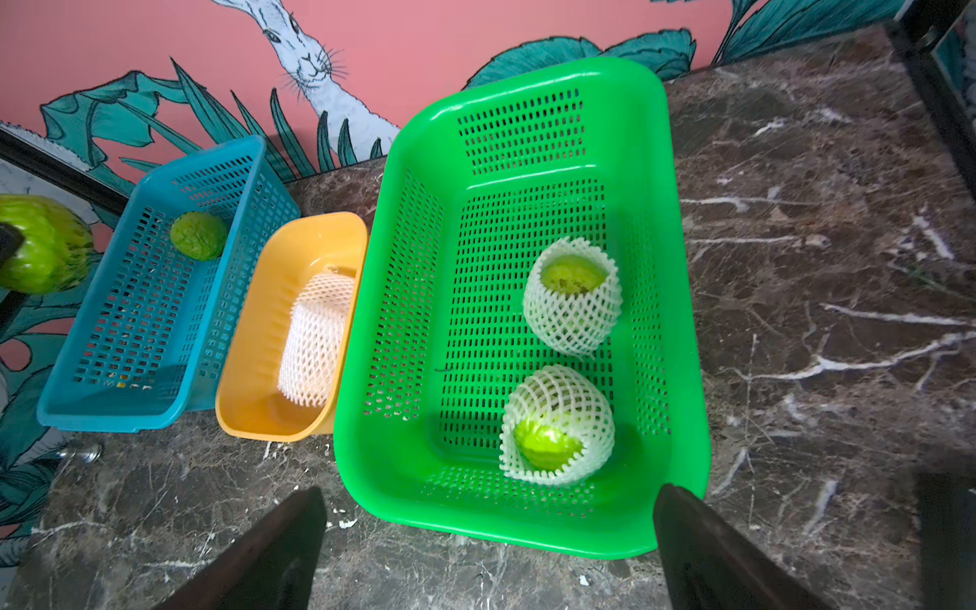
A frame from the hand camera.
I need to know whether the green basket near (534, 159) is less than 840 millimeters from the hand's fingertips.
[a] Yes
[b] No
[a] Yes
Along the viewing direction, how far away is the yellow tub near (313, 242)?
[a] 664 millimeters
[b] 213 millimeters
[c] 311 millimeters
[d] 455 millimeters
[d] 455 millimeters
Sideways move to line up with the yellow tub near (313, 242), please.
[a] 230 millimeters left
[b] 230 millimeters right
[a] 230 millimeters left
